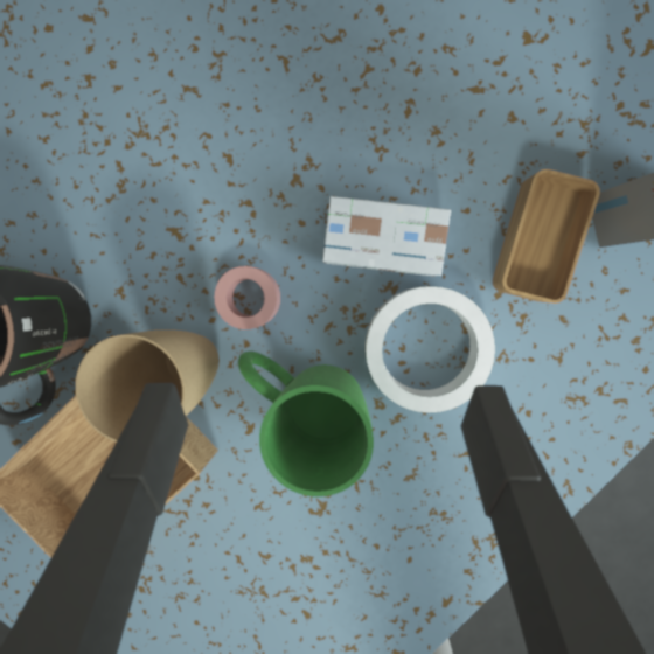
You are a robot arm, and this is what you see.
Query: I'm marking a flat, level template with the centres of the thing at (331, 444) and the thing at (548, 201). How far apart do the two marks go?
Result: around 22.1 centimeters
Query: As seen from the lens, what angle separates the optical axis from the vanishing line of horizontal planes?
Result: around 83 degrees
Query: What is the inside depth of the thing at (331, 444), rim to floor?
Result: around 8.8 centimeters
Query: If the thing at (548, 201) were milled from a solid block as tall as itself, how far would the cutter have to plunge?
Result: around 2.3 centimeters
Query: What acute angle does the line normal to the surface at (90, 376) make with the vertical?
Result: around 89 degrees
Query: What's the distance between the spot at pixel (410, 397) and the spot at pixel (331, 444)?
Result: around 7.7 centimeters
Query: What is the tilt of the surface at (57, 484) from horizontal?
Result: around 0 degrees
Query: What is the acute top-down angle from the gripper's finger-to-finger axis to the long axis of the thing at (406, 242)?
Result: around 6 degrees
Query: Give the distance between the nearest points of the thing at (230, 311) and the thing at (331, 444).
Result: around 2.2 centimeters
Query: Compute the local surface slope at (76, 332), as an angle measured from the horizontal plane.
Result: around 82 degrees
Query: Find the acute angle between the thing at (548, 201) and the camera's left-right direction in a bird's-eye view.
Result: around 75 degrees
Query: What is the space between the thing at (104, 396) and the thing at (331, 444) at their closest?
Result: around 2.4 centimeters
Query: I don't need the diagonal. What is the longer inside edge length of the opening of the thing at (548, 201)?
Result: around 9.0 centimeters
